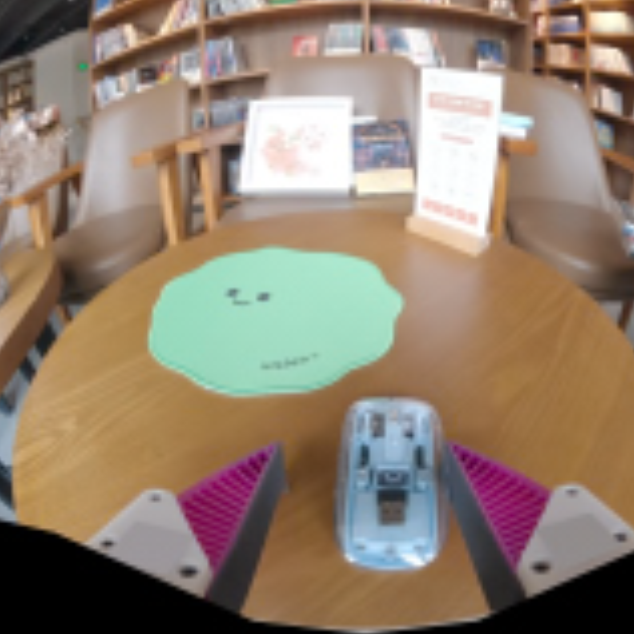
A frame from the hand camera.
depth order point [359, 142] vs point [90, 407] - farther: Point [359, 142].
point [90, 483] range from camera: 19.1 centimeters.
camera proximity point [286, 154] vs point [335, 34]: Point [286, 154].
